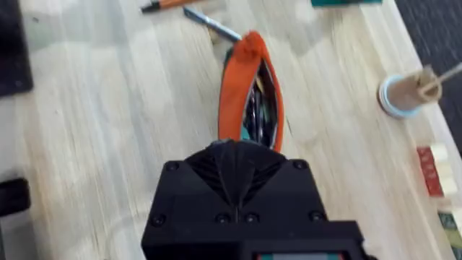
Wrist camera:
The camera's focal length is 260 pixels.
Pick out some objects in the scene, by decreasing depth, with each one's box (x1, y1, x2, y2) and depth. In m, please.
silver pen: [183, 7, 242, 43]; 0.467 m
orange pencil case: [218, 32, 284, 152]; 0.416 m
black plastic object: [0, 0, 32, 97]; 0.393 m
black plastic object: [0, 178, 31, 217]; 0.361 m

